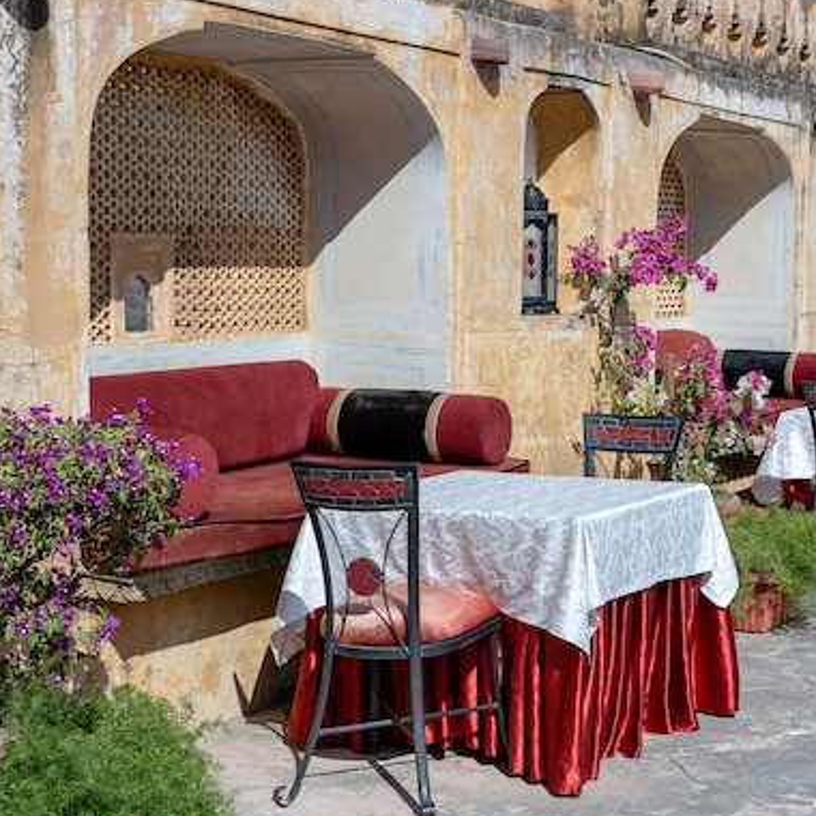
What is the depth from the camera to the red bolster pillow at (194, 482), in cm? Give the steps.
Edge pixels: (171, 429), (196, 521)
True size across the view: about 34.2 cm
Apparent size = sqrt((196 - 171)^2 + (521 - 429)^2) = 95 px
Focal length: about 1740 px
Distance from the camera = focal length * true size / apparent size = 1740 * 34.2 / 95 = 626.4 cm
